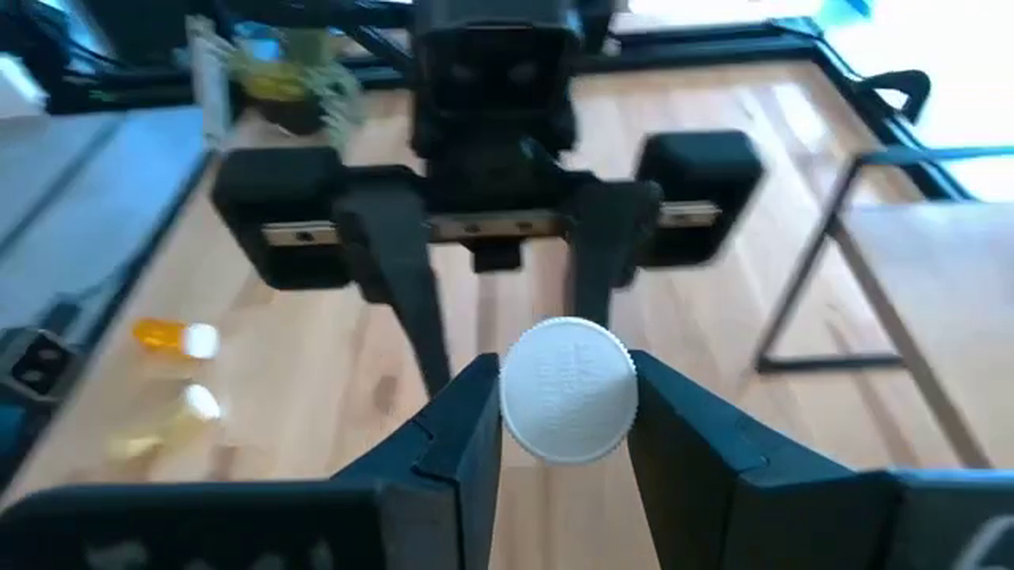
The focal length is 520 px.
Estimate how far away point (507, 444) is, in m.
0.342
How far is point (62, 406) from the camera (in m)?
0.385
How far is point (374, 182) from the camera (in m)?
0.174
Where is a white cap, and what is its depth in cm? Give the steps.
Location: (567, 374)
Edge pixels: (568, 317), (568, 463)
Span in pixels = 463 − 317 = 146 px
Actual span ≈ 2.6 cm
Depth = focal length × actual span / span in pixels = 520 × 2.6 / 146 = 9.3 cm
